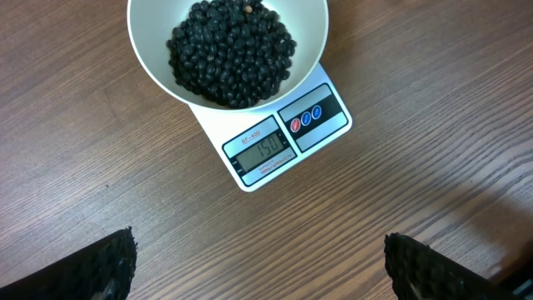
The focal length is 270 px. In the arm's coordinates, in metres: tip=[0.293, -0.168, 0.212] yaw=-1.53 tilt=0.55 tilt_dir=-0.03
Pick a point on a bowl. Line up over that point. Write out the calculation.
Bowl: at (156, 16)
Going straight down, the gripper lands at: (257, 196)
Error right in the picture ≈ -0.098 m
Error up in the picture ≈ 0.173 m
Picture right, in the arm's axes = (cos(yaw), sin(yaw)) = (cos(-1.53), sin(-1.53)) = (0.041, -0.999)
Picture up, in the arm's axes = (-sin(yaw), cos(yaw)) = (0.999, 0.041)
Move = error right · picture right + error up · picture up = -0.098 · (0.041, -0.999) + 0.173 · (0.999, 0.041) = (0.169, 0.105) m
New position = tip + move = (0.293, -0.168) + (0.169, 0.105) = (0.462, -0.063) m
Distance to move = √(0.169² + 0.105²) = 0.199 m
Lined up already (within 0.02 m)? 0.199 ≥ 0.02, so no
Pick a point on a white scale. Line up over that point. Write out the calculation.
White scale: at (265, 138)
Going straight down, the gripper lands at: (257, 196)
Error right in the picture ≈ 0.008 m
Error up in the picture ≈ 0.066 m
Picture right, in the arm's axes = (cos(yaw), sin(yaw)) = (cos(-1.53), sin(-1.53)) = (0.041, -0.999)
Picture up, in the arm's axes = (-sin(yaw), cos(yaw)) = (0.999, 0.041)
Move = error right · picture right + error up · picture up = 0.008 · (0.041, -0.999) + 0.066 · (0.999, 0.041) = (0.066, -0.005) m
New position = tip + move = (0.293, -0.168) + (0.066, -0.005) = (0.359, -0.173) m
Distance to move = √(0.066² + (-0.005)²) = 0.066 m
Lined up already (within 0.02 m)? 0.066 ≥ 0.02, so no
